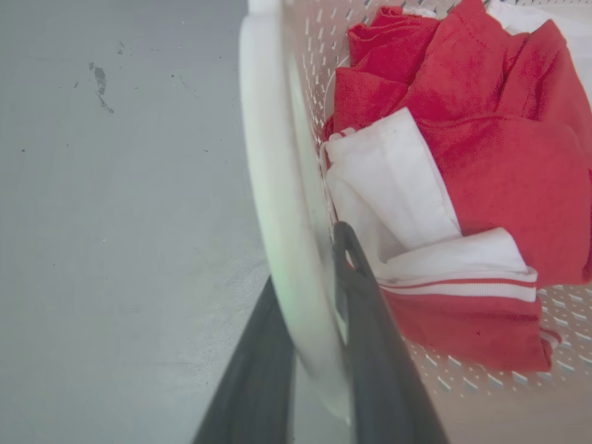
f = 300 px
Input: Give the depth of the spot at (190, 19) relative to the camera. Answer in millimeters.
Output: 247 mm
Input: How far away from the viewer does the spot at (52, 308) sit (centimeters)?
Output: 28.9 cm
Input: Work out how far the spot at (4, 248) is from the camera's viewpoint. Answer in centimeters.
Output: 30.0 cm
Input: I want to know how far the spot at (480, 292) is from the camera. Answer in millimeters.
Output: 137 mm
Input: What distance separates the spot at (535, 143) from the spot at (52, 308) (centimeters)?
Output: 38.1 cm
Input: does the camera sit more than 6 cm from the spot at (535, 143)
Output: yes
